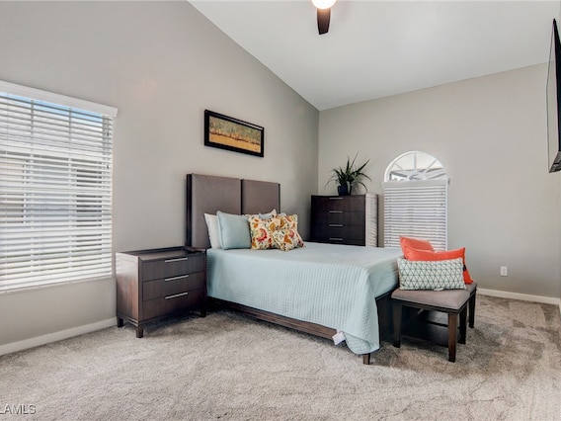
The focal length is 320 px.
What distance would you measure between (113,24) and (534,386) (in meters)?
4.36

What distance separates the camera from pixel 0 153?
7.81 feet

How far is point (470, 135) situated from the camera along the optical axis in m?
4.33

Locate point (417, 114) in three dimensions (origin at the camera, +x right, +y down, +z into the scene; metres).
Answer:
(2.06, -1.45, 4.76)

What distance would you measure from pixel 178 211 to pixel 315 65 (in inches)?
110

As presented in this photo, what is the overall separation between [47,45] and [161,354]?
103 inches

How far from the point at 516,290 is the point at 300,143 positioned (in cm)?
373

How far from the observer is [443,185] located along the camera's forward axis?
14.8ft

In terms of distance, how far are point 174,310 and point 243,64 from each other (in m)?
3.32

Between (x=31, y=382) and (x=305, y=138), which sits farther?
(x=305, y=138)

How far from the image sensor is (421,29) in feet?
11.5

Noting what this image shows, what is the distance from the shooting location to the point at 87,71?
2.81 m

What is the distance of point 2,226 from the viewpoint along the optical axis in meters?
2.38

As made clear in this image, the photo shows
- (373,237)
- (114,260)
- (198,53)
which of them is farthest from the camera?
(373,237)

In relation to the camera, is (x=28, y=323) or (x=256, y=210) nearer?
(x=28, y=323)

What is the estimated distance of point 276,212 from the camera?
168 inches

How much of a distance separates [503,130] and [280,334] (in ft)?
12.5

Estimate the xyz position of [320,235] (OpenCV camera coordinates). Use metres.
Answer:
(0.66, 0.42, 5.25)

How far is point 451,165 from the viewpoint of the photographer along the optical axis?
4473 millimetres

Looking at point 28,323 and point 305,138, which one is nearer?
point 28,323

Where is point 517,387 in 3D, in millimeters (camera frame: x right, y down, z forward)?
(1467, 1099, 1952)

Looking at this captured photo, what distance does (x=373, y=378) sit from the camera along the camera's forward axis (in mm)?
2059

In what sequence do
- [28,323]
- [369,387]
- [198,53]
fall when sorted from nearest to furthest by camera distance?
[369,387], [28,323], [198,53]
